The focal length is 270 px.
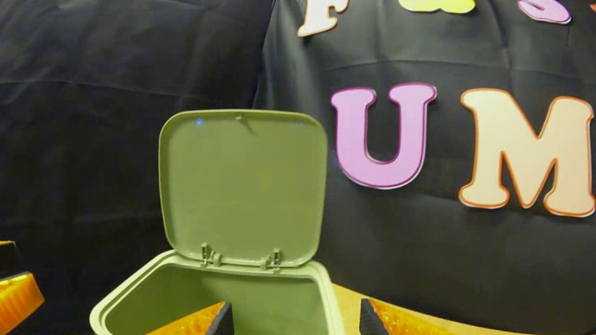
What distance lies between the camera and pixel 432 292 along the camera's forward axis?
51.9 centimetres

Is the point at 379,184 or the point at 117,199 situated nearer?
the point at 379,184

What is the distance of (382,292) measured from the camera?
2.020ft

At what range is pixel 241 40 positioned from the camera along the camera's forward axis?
994mm

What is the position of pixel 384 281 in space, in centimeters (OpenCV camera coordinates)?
(23.5, 33.4, 61.7)

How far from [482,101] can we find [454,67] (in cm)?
12.7

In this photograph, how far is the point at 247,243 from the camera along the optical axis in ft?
1.016

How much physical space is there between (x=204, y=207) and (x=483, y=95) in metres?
0.627

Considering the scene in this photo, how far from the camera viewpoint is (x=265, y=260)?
303mm

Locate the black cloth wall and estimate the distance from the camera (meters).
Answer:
(88, 95), 0.747 meters

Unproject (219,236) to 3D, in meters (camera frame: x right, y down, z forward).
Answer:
(-0.098, 0.095, 0.310)

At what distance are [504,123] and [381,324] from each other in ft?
1.911

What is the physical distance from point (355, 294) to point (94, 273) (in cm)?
95.3

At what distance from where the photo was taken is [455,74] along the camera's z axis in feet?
1.776

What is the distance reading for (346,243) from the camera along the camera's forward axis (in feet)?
2.352

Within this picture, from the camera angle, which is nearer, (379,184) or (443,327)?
(443,327)

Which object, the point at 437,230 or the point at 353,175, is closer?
the point at 437,230

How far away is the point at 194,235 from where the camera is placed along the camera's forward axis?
311 millimetres
